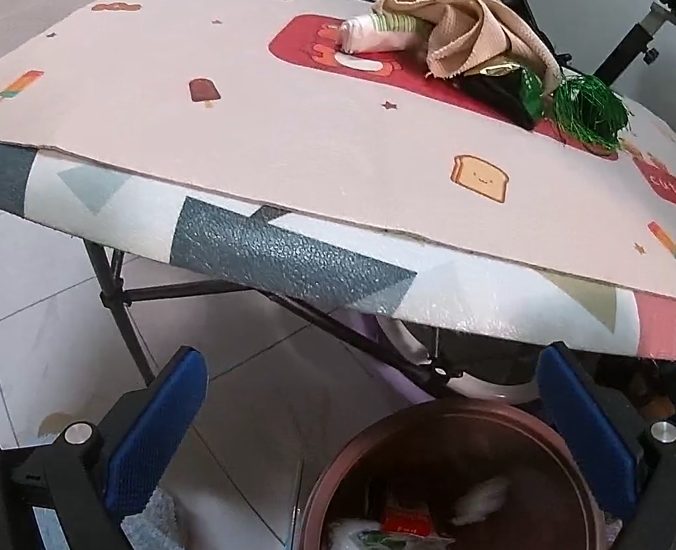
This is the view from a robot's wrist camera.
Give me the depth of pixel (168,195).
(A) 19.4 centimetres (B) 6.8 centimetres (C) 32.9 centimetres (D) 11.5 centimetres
A
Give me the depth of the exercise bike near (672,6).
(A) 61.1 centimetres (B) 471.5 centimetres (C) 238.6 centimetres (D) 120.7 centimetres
A
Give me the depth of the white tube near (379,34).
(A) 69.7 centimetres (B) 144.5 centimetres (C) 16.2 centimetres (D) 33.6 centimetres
D
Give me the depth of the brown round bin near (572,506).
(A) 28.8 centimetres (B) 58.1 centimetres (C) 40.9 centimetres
A
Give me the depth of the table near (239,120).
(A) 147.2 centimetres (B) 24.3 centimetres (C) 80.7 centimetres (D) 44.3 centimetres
B
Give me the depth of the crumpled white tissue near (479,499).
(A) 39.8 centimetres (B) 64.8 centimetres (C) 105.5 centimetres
A
